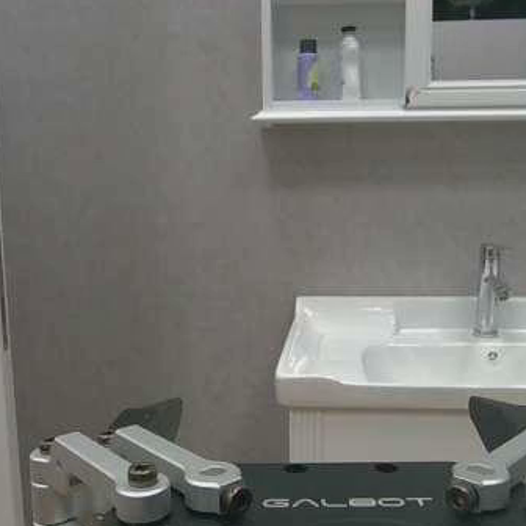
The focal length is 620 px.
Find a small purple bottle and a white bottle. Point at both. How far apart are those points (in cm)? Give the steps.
Small purple bottle: pixel (309, 71), depth ≈ 115.9 cm
White bottle: pixel (349, 44), depth ≈ 116.1 cm
Offset across the image ≈ 9.2 cm
Depth offset = 116.1 - 115.9 = 0.2 cm
Distance = √(offset across the image² + depth offset²) = √(9.2² + 0.2²) = 9.2 cm
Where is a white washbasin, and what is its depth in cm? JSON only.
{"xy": [360, 353], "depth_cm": 111.0}
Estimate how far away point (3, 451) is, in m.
0.812
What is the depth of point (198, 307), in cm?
131.3
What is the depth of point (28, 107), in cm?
128.1
